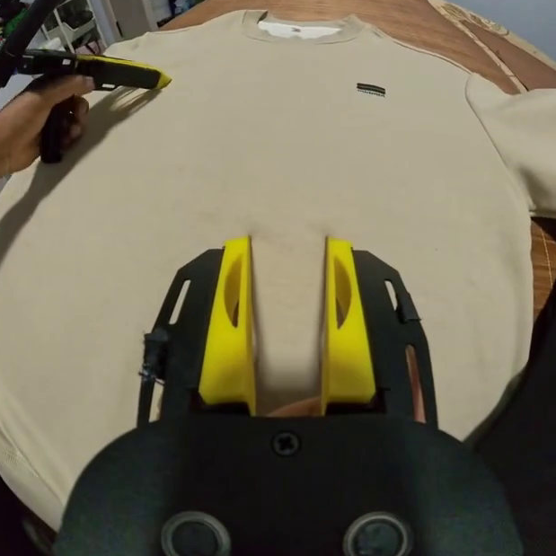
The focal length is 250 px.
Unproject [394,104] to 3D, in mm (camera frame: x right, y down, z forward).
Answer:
(134, -198, 227)

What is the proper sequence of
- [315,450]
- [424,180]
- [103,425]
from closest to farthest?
1. [315,450]
2. [103,425]
3. [424,180]

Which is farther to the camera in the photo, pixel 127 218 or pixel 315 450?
pixel 127 218

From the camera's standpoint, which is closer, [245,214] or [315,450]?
[315,450]

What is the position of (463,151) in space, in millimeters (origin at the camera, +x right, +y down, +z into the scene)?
(194, -128, 196)

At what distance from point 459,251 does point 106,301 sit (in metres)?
0.28

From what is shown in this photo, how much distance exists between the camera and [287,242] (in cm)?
18.0

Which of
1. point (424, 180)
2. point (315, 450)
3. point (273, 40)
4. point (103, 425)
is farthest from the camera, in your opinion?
point (273, 40)

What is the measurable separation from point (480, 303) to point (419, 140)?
16.8 centimetres

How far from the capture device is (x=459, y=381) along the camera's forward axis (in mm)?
138

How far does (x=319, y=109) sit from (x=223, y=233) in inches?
6.83

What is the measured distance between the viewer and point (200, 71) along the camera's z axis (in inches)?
10.76

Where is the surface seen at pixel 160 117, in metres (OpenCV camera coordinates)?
(-0.142, -0.185, 0.242)

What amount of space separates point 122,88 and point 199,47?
0.15 m

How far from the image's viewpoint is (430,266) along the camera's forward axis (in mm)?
165

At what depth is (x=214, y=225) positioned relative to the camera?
18.9cm

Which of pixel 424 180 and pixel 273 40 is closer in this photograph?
pixel 424 180

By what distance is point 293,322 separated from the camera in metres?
0.16

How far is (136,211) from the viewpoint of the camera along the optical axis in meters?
0.20

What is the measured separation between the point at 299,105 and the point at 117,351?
28.7 cm

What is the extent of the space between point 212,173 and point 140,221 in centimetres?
7.5

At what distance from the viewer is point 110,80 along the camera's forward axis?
208 millimetres

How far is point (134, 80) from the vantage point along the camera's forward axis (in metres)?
0.23
